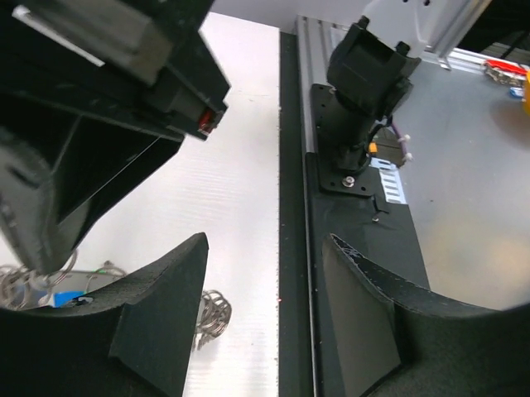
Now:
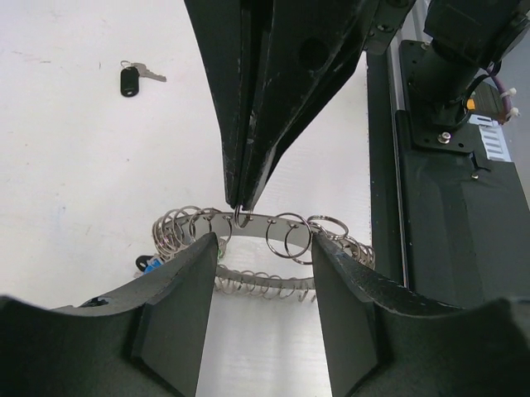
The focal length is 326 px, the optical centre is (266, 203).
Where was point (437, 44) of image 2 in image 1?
[339, 94]
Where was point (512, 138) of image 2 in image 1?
[407, 181]
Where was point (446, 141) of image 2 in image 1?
[350, 184]
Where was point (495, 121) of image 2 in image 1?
[393, 165]
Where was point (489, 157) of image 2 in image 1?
[387, 200]
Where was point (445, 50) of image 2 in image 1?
[346, 101]
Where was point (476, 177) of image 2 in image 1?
[376, 220]
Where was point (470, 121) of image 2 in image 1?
[372, 164]
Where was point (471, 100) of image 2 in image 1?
[373, 143]
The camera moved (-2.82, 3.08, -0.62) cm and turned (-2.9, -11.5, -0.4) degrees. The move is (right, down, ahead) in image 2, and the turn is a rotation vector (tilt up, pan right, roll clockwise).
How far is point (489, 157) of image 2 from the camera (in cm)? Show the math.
Same point in image 1: (387, 200)
Lens distortion: small
Corrected for the turn = (387, 200) rotated by (2.9, 11.5, 0.4) degrees = (469, 183)
Shift in y = 183 - 157 = 26 px
Pixels from centre = 183 - 203 = -20 px
Depth = (focal length * move down - pixels from centre * move ahead) / shift = (326 * 3.08 - (-20) * (-0.62)) / 26 = (1004.08 - 12.4) / 26 = 991.68 / 26 = 38.1 cm
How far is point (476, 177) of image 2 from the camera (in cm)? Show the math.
Same point in image 1: (376, 220)
Lens distortion: small
Corrected for the turn = (376, 220) rotated by (2.9, 11.5, 0.4) degrees = (455, 205)
Shift in y = 205 - 177 = 28 px
Pixels from centre = 205 - 203 = 2 px
Depth = (focal length * move down - pixels from centre * move ahead) / shift = (326 * 3.08 - 2 * (-0.62)) / 28 = (1004.08 - (-1.24)) / 28 = 1005.32 / 28 = 35.9 cm
